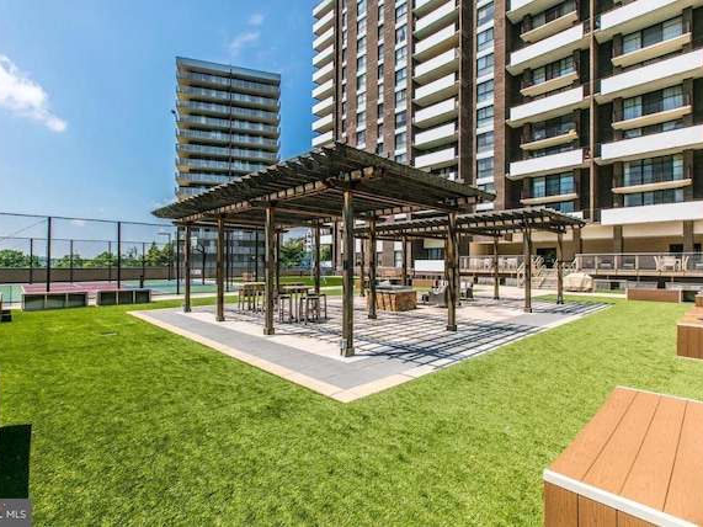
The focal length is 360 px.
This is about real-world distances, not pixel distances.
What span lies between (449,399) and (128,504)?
3.72 meters

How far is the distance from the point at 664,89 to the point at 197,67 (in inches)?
2757

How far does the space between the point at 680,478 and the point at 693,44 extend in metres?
37.7

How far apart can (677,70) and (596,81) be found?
4.98 metres

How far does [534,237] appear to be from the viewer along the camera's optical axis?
34.1 metres

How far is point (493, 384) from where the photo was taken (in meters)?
5.51

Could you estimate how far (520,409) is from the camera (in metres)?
4.57

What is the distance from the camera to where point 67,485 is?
2841 millimetres

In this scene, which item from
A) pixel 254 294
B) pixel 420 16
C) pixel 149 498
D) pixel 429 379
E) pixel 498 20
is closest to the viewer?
pixel 149 498

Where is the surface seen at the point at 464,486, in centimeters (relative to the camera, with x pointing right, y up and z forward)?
(92, -182, 296)

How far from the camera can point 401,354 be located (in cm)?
735

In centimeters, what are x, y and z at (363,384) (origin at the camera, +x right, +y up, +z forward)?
(18, -183, 543)

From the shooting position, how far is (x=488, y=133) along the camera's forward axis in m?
36.8

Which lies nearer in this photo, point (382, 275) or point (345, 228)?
point (345, 228)

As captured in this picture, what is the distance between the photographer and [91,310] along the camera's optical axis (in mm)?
13092

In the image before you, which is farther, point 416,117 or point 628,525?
point 416,117

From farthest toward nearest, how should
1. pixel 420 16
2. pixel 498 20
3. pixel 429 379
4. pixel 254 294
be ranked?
1. pixel 420 16
2. pixel 498 20
3. pixel 254 294
4. pixel 429 379

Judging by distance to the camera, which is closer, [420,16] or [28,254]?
[28,254]

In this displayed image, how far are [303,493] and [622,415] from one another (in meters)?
2.59

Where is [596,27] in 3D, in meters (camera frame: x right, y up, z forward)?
(19.81, 19.12, 29.89)

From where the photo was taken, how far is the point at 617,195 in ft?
97.5

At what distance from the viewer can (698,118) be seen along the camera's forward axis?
2654 centimetres

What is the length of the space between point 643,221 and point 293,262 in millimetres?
54957
